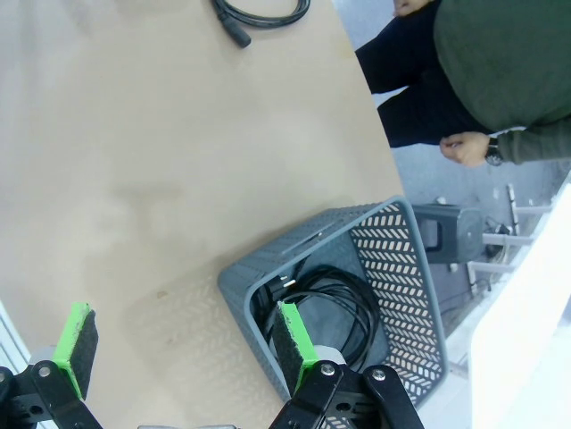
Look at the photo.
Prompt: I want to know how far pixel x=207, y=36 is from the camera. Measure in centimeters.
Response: 38.9 centimeters.

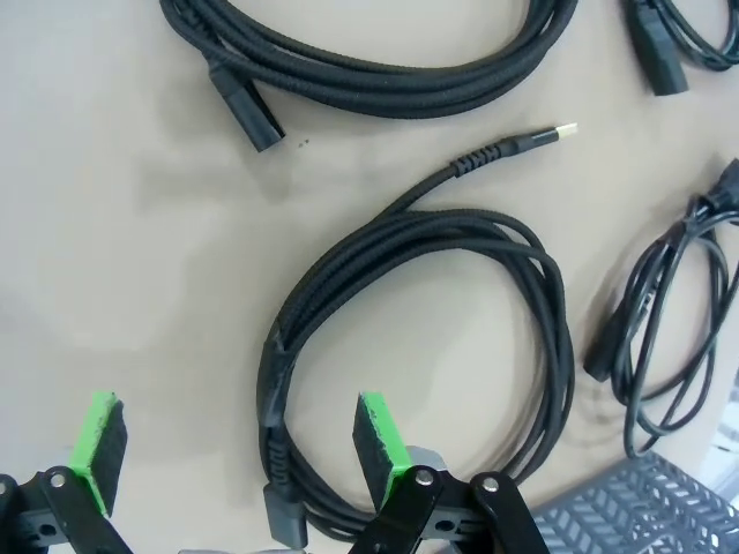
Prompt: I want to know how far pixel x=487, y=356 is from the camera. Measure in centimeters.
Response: 16.0 centimeters.

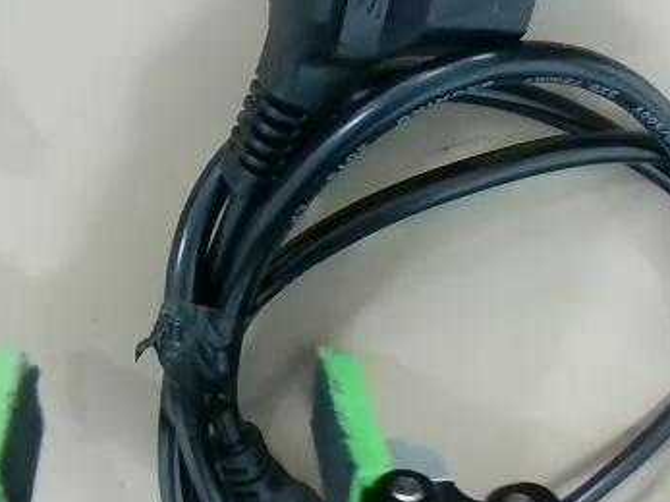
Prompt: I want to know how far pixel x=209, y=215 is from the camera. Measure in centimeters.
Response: 13.7 centimeters.

